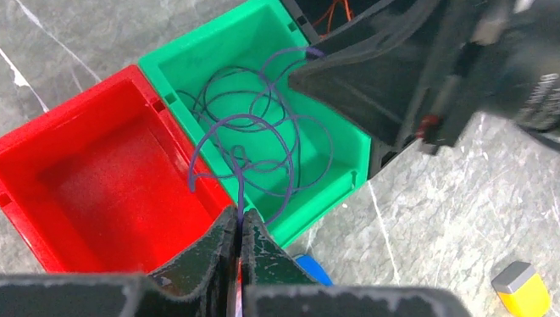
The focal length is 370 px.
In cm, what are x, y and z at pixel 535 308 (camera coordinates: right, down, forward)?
(26.8, 15.7, 39.2)

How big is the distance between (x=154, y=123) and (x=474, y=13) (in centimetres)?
22.5

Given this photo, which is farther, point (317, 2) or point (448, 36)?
point (317, 2)

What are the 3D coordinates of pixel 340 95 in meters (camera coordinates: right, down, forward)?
(0.034, -0.036, 0.214)

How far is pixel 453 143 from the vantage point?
18.7 centimetres

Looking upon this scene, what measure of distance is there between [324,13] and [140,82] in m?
0.202

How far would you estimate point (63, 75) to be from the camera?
30.5 centimetres

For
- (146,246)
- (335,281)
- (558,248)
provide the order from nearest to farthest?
(146,246) < (335,281) < (558,248)

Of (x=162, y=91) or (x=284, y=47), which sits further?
(x=284, y=47)

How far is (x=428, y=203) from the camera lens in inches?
15.61

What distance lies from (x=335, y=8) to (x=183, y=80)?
6.54 inches

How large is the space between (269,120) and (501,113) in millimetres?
212

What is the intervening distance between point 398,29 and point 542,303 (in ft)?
1.261

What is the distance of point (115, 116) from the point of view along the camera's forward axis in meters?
0.284

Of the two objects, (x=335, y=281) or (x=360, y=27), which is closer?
(x=360, y=27)

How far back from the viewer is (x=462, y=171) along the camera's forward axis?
417 mm

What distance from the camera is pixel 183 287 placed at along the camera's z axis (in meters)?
0.069

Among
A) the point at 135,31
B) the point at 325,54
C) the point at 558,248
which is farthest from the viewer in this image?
the point at 558,248

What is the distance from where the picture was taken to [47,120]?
0.740 ft

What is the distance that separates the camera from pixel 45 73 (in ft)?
0.986

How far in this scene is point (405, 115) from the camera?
194 mm

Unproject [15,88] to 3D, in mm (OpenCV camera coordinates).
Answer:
(-221, -59, 292)

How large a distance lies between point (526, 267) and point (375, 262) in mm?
170
